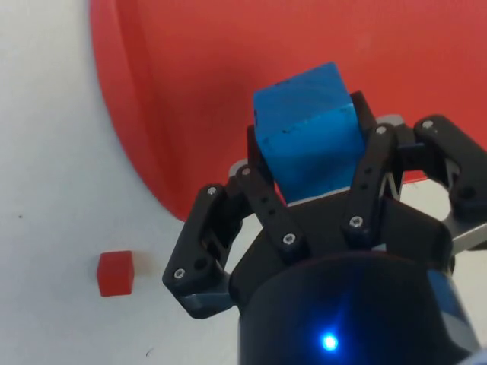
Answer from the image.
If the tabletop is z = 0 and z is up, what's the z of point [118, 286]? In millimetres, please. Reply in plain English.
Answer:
Point [118, 286] is 27 mm above the tabletop.
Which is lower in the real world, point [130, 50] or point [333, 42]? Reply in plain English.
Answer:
Of point [130, 50] and point [333, 42], point [333, 42] is lower.
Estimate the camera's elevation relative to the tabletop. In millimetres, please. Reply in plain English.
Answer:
The camera is 347 mm above the tabletop.
